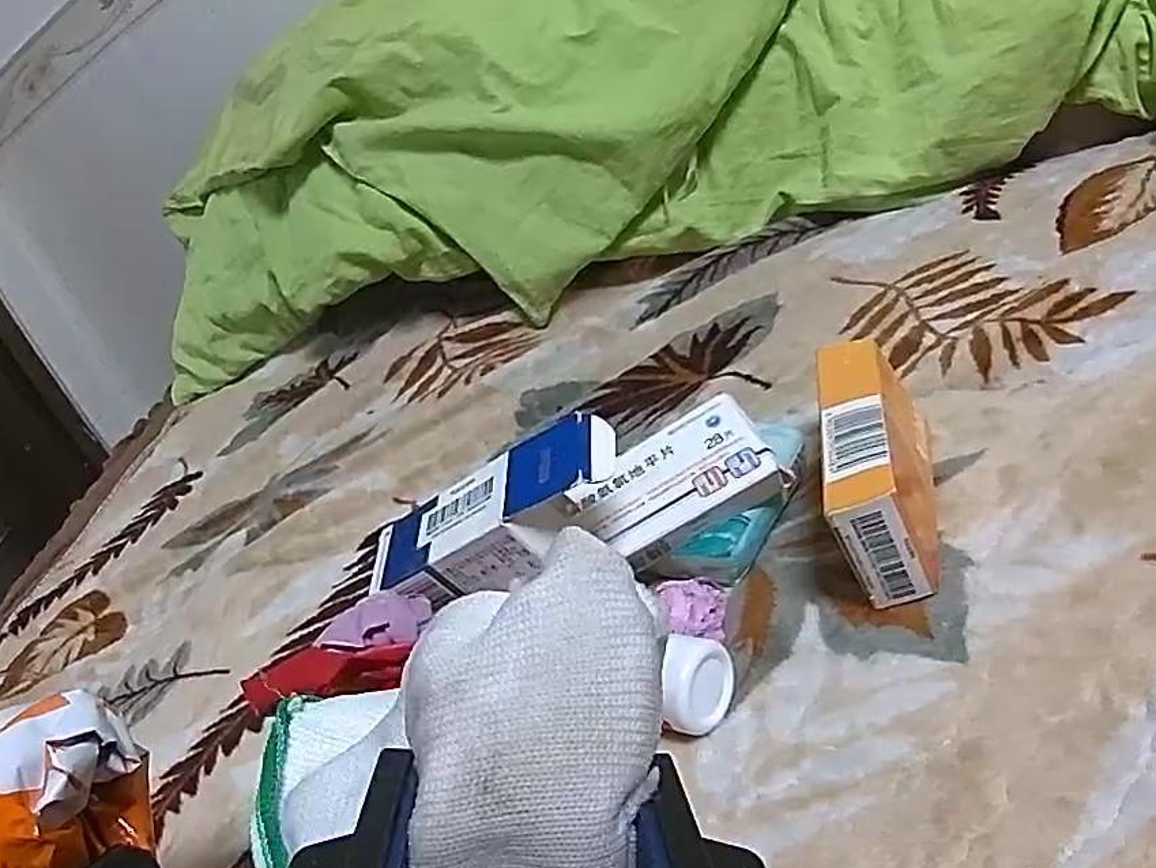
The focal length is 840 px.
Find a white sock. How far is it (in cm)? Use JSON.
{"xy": [534, 746], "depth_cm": 10.9}
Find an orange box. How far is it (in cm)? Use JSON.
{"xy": [874, 473], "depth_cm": 24.0}
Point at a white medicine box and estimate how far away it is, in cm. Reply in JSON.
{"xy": [691, 480], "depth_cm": 30.6}
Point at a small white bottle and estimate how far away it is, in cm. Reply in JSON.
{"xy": [697, 684], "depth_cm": 24.3}
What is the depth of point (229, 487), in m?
0.60
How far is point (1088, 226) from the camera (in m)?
0.37
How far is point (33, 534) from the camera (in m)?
1.04
